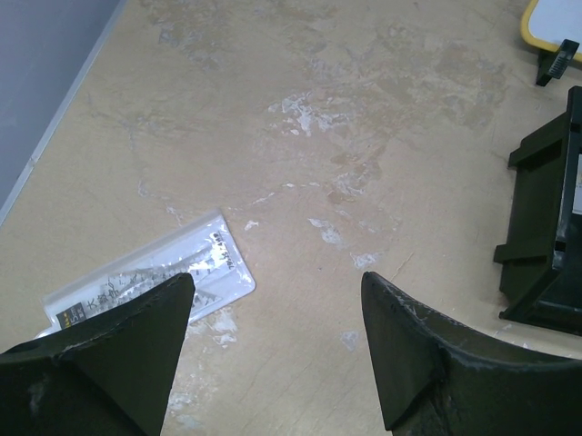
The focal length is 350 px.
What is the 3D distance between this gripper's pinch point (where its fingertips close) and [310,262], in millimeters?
173

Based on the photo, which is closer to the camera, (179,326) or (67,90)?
(179,326)

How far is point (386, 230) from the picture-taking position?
323 millimetres

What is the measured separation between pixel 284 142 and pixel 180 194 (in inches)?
4.32

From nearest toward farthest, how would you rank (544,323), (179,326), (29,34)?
(179,326), (544,323), (29,34)

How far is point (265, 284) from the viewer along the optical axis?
0.316 m

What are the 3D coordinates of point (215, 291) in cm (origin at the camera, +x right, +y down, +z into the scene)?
(-7.0, 6.2, 31.3)

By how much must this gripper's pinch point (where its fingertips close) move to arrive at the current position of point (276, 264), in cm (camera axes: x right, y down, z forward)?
(-0.9, 1.4, 17.1)

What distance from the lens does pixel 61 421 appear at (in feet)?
0.208

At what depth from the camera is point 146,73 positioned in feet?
1.163

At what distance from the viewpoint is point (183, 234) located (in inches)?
12.69

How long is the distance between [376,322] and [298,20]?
0.341 metres

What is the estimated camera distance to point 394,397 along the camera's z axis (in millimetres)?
103

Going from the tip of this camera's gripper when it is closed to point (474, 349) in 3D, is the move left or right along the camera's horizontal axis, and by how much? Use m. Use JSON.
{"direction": "right", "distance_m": 0.044}

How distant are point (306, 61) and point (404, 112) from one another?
0.362 ft

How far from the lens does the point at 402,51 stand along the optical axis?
0.354 metres

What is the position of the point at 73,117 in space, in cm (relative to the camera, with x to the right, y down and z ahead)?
(-22.1, -10.3, 34.8)

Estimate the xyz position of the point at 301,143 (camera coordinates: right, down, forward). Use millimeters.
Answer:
(6, -75, 339)

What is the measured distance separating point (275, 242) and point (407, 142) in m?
0.158

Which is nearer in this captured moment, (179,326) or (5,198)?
(179,326)

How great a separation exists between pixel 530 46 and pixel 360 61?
0.172m

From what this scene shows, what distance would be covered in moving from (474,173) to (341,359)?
0.688 feet

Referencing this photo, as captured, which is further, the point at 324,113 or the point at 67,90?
the point at 67,90

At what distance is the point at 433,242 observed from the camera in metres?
0.320

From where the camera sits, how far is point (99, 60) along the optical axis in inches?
14.11

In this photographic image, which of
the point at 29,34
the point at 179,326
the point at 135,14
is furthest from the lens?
the point at 135,14

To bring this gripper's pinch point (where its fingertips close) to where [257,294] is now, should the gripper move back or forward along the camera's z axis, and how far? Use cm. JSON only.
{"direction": "forward", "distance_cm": 16.7}
